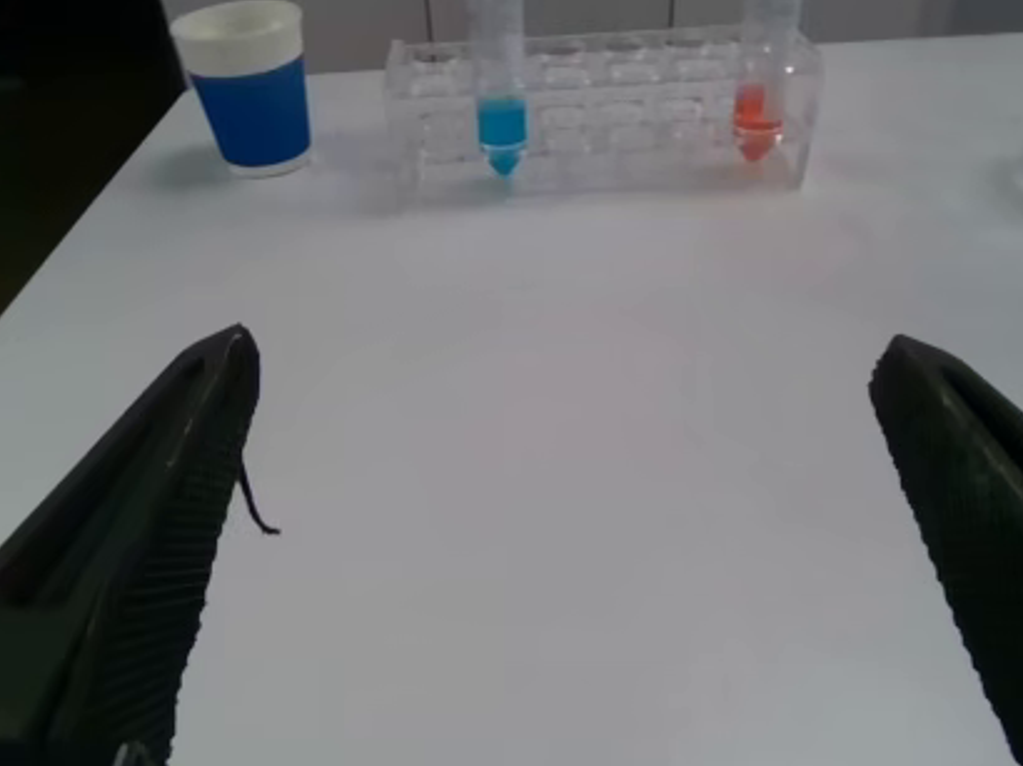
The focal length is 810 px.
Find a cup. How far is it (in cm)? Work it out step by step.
Location: (240, 38)
Edges: (234, 4), (247, 175)
Apparent size = √((247 − 234)² + (175 − 4)²) = 171 px
Real size ≈ 10.5 cm
Depth = focal length × real size ÷ apparent size = 810 × 10.5 ÷ 171 = 49.7 cm
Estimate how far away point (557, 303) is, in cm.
39.3
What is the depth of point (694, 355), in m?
0.35
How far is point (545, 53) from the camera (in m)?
0.48
